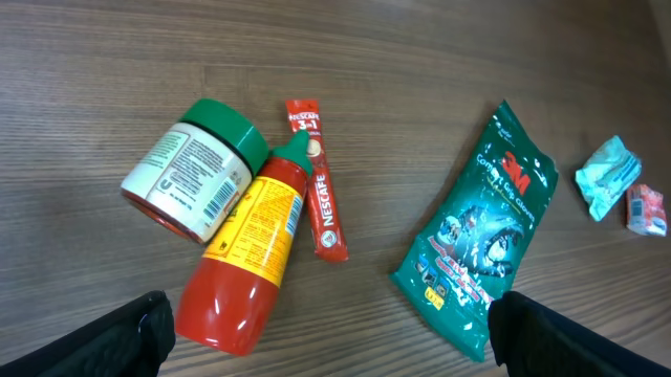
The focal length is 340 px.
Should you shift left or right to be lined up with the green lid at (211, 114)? left
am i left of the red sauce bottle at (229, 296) no
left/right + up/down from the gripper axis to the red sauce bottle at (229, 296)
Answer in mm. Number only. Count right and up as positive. (-66, -81)
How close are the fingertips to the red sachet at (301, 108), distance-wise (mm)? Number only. 248
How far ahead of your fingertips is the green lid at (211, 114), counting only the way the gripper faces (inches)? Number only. 6.0
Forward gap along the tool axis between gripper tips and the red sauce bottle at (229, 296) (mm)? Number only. 89
